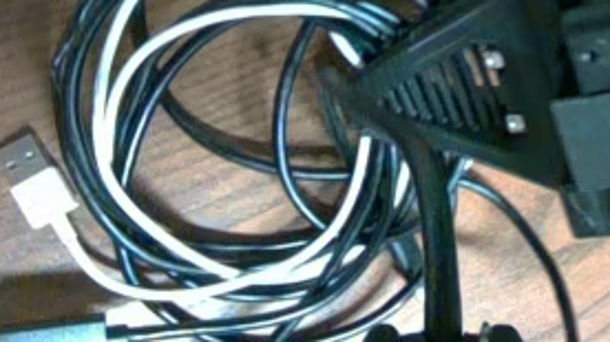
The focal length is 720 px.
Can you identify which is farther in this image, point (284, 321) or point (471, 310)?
point (471, 310)

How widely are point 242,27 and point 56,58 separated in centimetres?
6.0

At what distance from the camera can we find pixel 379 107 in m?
0.223

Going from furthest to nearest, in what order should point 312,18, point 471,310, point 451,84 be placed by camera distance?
1. point 471,310
2. point 312,18
3. point 451,84

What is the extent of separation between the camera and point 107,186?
0.229 m

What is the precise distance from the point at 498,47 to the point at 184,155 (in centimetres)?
11.8

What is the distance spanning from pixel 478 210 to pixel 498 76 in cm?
10.1

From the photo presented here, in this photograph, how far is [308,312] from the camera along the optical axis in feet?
0.817

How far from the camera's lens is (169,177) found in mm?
251

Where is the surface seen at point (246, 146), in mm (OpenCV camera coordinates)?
(-19, -9, 257)

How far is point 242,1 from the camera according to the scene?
221 mm

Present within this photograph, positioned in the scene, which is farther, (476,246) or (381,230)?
(476,246)

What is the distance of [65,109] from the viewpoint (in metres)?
0.227

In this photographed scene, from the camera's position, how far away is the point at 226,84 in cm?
25.5

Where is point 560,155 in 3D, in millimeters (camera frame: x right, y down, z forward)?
(67, -4, 181)

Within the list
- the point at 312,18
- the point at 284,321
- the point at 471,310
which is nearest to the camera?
the point at 312,18

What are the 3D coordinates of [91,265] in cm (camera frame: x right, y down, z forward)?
(-6.2, 2.8, 23.4)

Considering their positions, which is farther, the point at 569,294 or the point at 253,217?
the point at 569,294

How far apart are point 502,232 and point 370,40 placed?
103mm

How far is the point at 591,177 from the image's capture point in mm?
162

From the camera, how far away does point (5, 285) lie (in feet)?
0.788

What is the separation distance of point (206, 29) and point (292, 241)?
78 mm
